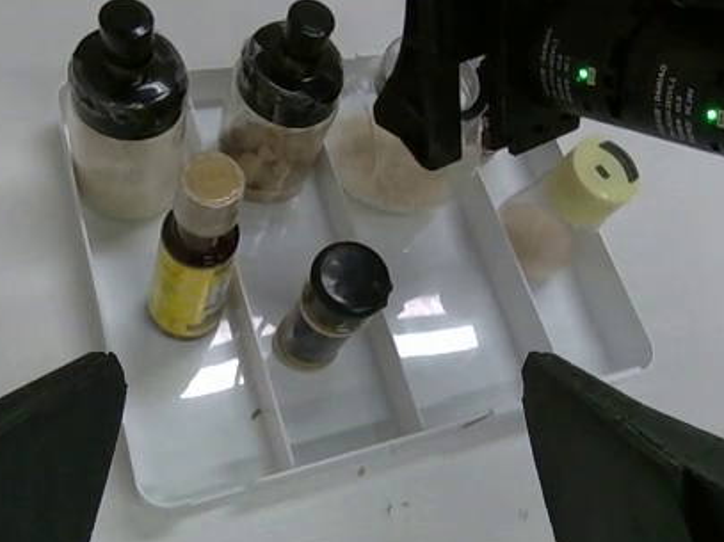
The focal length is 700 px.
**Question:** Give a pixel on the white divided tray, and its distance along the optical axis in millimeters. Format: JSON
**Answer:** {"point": [308, 477], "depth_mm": 398}

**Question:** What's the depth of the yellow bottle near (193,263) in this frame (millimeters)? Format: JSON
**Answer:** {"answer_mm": 322}

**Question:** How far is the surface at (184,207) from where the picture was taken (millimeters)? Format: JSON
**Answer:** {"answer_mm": 291}

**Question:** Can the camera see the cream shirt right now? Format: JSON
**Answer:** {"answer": false}

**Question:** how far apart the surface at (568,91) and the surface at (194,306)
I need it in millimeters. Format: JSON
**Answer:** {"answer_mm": 209}

